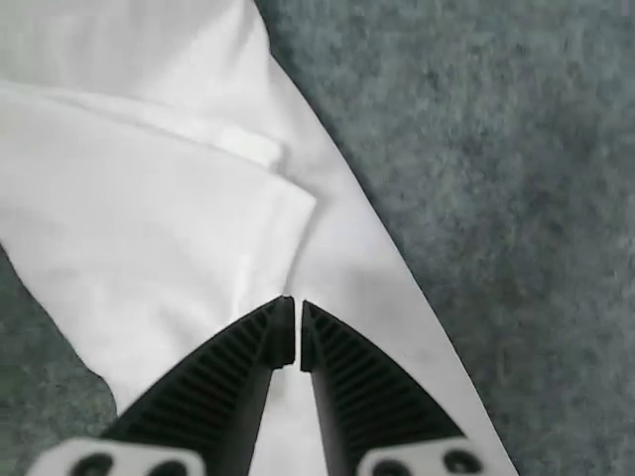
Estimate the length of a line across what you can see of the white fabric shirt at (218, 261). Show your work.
Actual size ≈ 12.6 cm
Opposite edges: (73, 346), (355, 182)
Apparent size = √((355 - 73)² + (346 - 182)²) = 326 px
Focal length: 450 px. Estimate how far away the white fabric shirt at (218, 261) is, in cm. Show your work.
Depth = focal length · actual size / apparent size = 450 · 12.6 / 326 = 17.4 cm
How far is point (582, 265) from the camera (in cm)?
18.9
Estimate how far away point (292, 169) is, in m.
0.165
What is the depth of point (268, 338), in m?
0.113
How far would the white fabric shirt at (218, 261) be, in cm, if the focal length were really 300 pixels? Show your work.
Depth = focal length · actual size / apparent size = 300 · 12.6 / 326 = 11.6 cm
